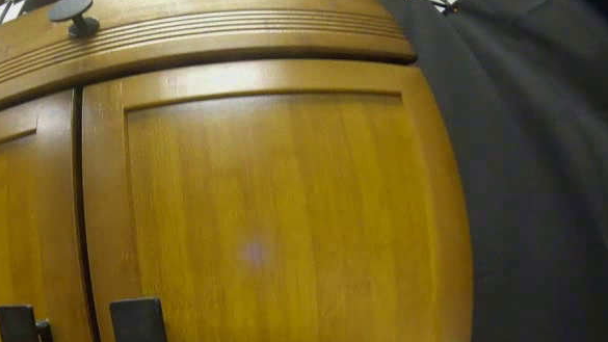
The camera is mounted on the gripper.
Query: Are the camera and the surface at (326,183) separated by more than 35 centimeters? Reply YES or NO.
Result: NO
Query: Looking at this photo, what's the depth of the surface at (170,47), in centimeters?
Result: I'd estimate 23.2 centimeters.
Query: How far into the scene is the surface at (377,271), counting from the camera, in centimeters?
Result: 21.3 centimeters from the camera.
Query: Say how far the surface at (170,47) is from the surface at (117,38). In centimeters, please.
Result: Straight line: 5.0 centimeters.
